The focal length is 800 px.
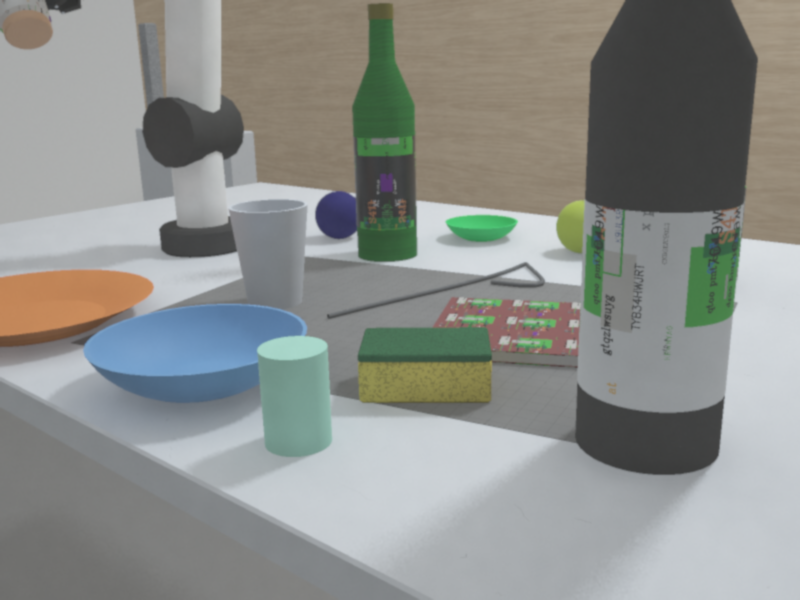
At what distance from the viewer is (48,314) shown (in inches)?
31.28

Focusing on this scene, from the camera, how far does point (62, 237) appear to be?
1.181m

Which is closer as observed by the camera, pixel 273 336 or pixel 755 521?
pixel 755 521

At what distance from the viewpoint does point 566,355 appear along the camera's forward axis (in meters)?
0.633

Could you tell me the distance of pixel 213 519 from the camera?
0.475 meters

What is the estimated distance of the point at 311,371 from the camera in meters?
0.491

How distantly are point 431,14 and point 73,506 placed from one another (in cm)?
261.8

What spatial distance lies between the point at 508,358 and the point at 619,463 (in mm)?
183

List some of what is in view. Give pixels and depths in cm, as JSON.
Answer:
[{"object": "sponge", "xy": [425, 365], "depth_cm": 56.6}]

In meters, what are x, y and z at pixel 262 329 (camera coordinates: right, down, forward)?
(-0.115, 0.025, 0.672)

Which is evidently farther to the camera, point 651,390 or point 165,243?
point 165,243

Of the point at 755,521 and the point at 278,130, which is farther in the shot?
the point at 278,130

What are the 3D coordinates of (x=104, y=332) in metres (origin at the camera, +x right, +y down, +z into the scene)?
(-0.231, 0.025, 0.627)

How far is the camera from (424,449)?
50.8 cm

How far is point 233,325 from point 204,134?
0.402 meters

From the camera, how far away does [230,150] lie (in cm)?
105.9

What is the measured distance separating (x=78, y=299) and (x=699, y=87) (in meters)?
0.664

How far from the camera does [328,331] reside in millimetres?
735
